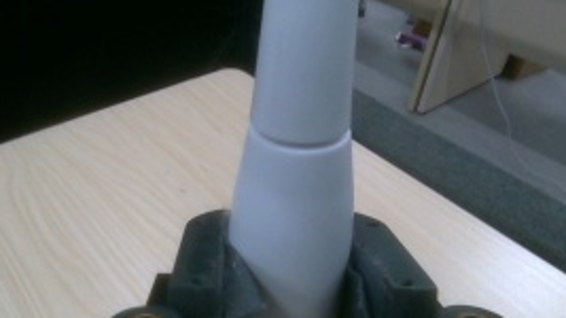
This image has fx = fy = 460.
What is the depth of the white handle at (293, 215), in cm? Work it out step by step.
True span ≈ 2.3 cm
Edges: (232, 214), (352, 217)
Span in the image = √((352 - 232)² + (217 - 214)²) = 120 px
Distance = focal length × true span / span in the image = 460 × 2.3 / 120 = 8.8 cm
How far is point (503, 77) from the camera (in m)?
1.93
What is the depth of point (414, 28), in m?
2.17
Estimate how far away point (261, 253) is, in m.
0.09
